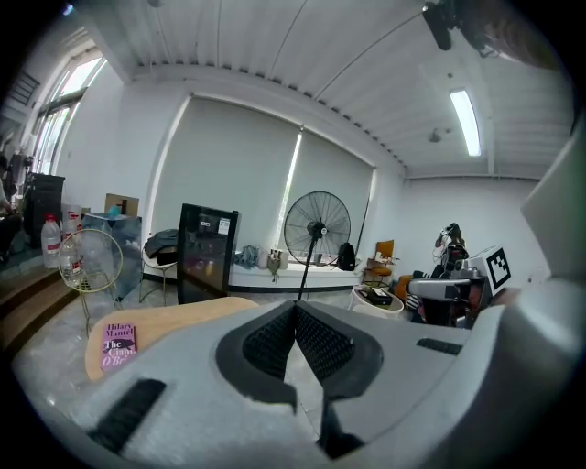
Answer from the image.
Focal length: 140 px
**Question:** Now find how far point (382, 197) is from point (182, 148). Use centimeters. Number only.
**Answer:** 348.9

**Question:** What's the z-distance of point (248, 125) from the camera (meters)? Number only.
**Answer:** 1.645

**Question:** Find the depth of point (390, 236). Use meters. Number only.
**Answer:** 2.727

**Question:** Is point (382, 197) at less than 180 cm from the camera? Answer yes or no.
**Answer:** no

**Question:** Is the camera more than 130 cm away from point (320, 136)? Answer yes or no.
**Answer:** yes

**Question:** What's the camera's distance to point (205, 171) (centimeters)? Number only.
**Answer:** 155.8

